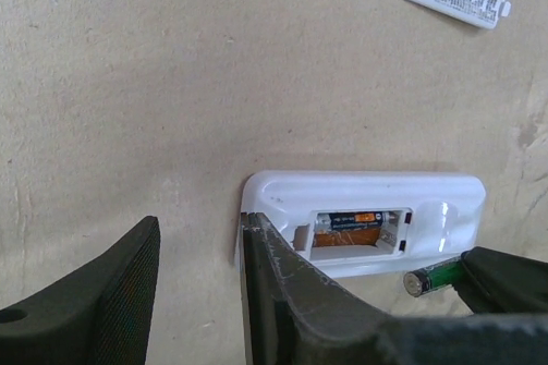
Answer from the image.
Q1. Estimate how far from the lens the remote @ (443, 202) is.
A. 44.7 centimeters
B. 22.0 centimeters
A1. B. 22.0 centimeters

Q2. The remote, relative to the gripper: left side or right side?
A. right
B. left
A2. A. right

